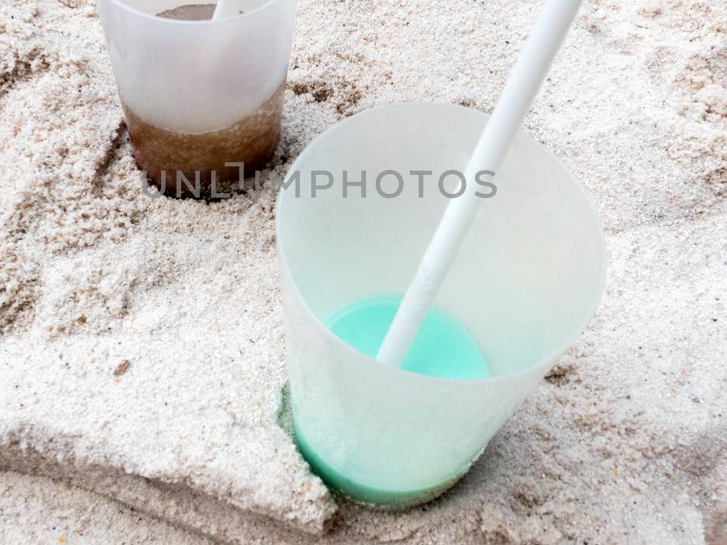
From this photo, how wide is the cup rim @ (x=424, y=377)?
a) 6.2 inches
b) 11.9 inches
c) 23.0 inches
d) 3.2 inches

d

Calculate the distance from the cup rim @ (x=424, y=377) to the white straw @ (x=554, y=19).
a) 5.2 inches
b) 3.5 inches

b

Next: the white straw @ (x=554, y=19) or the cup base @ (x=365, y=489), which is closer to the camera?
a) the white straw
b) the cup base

a

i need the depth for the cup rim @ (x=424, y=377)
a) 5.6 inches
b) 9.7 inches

b

